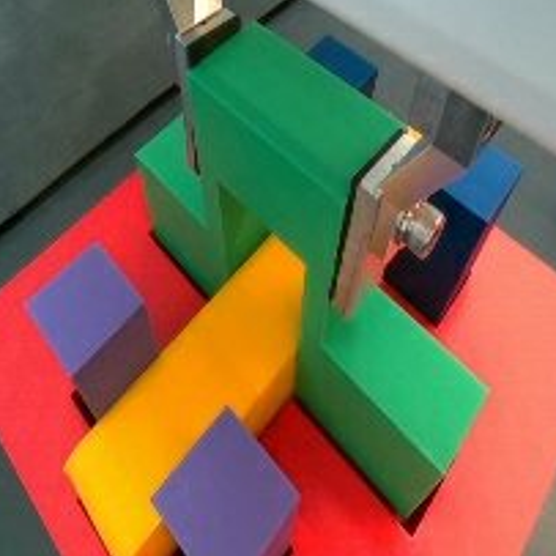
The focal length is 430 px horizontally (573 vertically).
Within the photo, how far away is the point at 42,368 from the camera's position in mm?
188

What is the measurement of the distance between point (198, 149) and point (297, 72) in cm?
4.1

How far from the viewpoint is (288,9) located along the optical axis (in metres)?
0.422

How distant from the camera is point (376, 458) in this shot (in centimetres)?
16.7

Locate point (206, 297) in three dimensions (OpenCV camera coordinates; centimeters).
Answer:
(-3.7, 0.8, 22.1)

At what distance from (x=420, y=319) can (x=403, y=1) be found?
6.02 inches

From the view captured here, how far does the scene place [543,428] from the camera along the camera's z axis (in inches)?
7.34

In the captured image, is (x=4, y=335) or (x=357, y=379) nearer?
(x=357, y=379)

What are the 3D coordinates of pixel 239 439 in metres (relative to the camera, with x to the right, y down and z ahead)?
(-0.011, 0.035, 0.123)

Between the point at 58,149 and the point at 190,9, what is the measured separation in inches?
8.40

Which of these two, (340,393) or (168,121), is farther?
(168,121)

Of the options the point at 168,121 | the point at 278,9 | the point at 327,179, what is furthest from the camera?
the point at 278,9

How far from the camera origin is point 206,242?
18.8 cm

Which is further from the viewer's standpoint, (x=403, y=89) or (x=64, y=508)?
(x=403, y=89)

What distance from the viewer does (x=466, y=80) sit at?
0.225ft

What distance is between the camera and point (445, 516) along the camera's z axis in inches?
6.64

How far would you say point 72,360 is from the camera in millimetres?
132

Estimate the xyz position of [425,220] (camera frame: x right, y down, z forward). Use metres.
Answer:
(0.038, -0.011, 0.113)

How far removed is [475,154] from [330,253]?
0.044 metres

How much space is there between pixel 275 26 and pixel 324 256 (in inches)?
12.98

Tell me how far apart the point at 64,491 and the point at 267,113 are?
0.446ft

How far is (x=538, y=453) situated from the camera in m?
0.182

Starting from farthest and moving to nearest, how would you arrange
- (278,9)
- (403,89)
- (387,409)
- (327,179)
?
(278,9)
(403,89)
(387,409)
(327,179)
